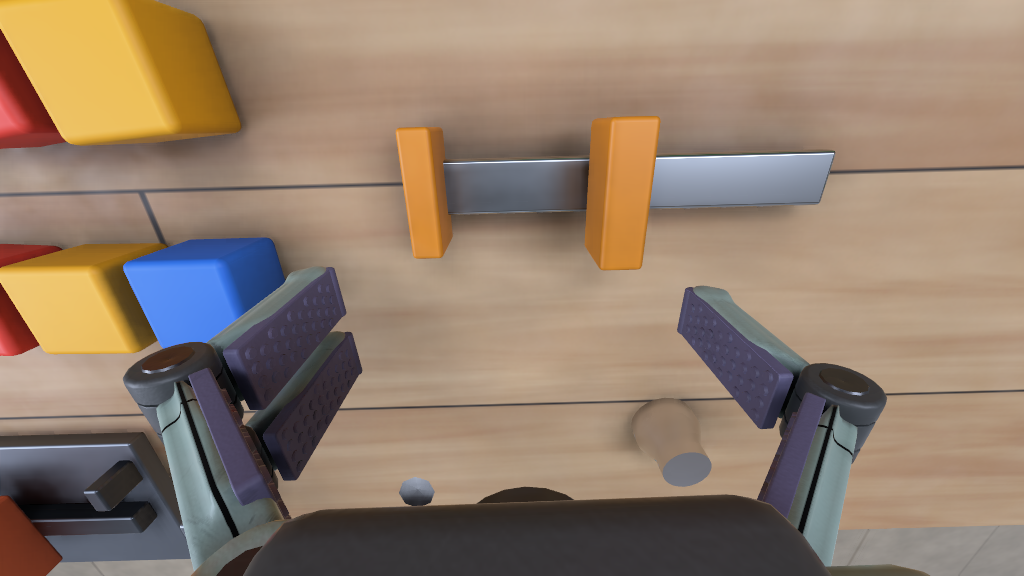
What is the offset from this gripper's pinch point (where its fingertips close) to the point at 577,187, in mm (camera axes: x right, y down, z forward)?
(31, -59, 43)

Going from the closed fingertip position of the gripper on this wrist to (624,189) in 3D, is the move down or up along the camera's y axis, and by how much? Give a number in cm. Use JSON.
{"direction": "up", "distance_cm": 4.7}

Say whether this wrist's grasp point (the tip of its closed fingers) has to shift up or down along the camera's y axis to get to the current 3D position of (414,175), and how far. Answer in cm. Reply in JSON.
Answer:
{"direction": "up", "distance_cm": 5.6}

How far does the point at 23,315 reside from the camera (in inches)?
6.83

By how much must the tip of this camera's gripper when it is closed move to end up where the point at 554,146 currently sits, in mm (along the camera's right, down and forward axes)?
(21, -82, 52)

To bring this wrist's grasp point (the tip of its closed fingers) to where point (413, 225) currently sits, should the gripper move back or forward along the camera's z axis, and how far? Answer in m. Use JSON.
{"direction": "forward", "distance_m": 0.025}

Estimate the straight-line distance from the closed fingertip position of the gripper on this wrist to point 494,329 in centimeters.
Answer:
9.8

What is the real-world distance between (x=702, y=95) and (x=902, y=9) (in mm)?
90

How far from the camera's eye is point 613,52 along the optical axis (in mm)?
168

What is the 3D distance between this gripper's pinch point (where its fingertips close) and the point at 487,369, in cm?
11.8

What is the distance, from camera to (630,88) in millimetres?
174

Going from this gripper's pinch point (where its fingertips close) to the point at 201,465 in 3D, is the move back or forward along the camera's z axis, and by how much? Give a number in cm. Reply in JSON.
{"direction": "back", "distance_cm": 7.9}

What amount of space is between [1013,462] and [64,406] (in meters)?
0.701

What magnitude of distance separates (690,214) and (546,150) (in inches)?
3.44

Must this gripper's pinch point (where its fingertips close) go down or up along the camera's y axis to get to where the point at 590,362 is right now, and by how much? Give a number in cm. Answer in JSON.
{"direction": "down", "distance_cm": 3.9}

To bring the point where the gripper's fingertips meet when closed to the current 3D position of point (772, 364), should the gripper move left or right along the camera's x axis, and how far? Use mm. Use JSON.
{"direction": "right", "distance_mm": 63}

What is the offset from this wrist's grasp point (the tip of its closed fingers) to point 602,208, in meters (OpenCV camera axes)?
(0.034, -0.041, 0.009)

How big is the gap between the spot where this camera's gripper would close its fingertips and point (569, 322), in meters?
0.101

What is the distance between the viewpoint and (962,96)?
0.582 ft

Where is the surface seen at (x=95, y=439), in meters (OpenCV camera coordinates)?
(-0.290, 0.106, 0.252)
